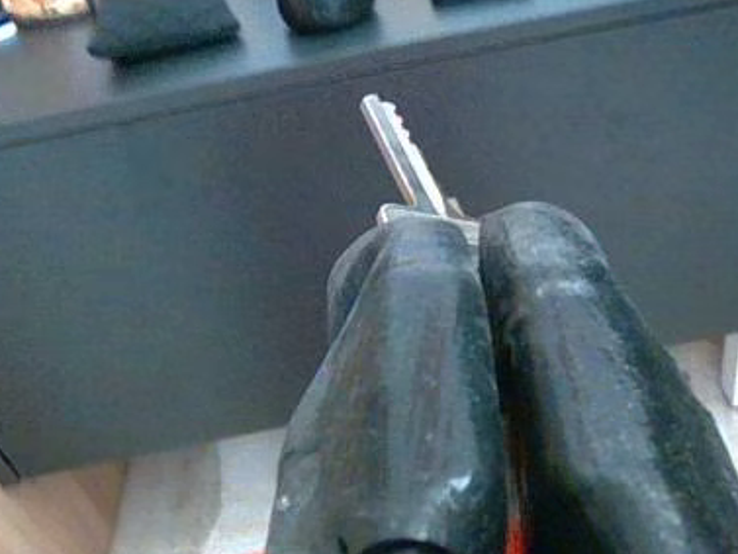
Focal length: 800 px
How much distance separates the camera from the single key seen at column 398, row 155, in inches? Around 4.4 inches.
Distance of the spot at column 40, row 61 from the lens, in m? Maybe 0.638 metres.
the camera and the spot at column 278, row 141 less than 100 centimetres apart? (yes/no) Yes
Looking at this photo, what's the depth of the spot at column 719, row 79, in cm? Depth: 56.9 centimetres.
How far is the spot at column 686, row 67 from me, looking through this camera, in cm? Estimated at 56.1 centimetres.
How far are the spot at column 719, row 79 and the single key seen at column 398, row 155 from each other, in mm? Straight line: 540 millimetres.
